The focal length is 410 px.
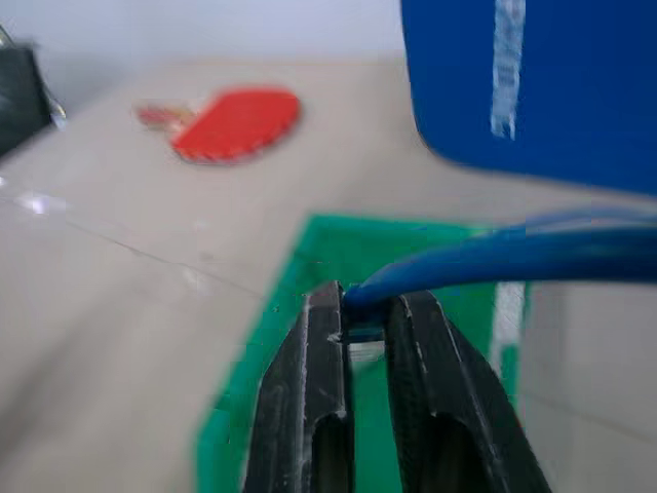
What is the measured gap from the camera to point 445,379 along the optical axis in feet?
0.206

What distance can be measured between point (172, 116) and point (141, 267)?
28.9cm

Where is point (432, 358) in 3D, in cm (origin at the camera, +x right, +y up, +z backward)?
(1.8, -1.8, -6.6)

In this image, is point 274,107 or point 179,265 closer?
point 179,265

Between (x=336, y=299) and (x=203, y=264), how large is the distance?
0.959 feet

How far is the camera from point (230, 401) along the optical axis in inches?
7.36

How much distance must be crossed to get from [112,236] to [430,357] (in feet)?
1.391

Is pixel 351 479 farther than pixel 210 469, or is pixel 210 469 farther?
pixel 210 469

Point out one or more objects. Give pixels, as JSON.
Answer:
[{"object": "blue cable", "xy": [513, 257]}]

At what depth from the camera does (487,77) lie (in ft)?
0.916

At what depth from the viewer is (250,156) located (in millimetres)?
461

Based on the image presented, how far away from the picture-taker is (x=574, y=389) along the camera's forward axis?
0.677 feet

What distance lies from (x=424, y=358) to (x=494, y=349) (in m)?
0.146

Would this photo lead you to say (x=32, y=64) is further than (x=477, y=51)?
Yes

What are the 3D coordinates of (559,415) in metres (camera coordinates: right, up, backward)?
(0.119, -0.085, -0.200)

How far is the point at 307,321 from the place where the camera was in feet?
0.247

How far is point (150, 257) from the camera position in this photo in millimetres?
379

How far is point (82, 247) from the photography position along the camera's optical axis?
419 millimetres
